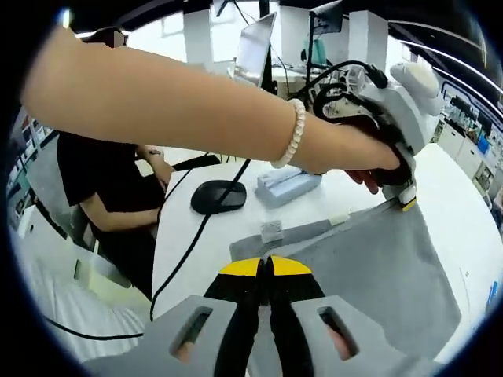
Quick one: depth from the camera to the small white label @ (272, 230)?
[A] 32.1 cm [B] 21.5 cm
[B] 21.5 cm
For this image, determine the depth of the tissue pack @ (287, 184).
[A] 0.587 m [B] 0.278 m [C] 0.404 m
[B] 0.278 m
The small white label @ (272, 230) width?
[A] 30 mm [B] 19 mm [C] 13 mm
[A] 30 mm
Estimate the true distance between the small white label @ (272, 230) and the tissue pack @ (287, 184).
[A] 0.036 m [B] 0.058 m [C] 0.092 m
[C] 0.092 m
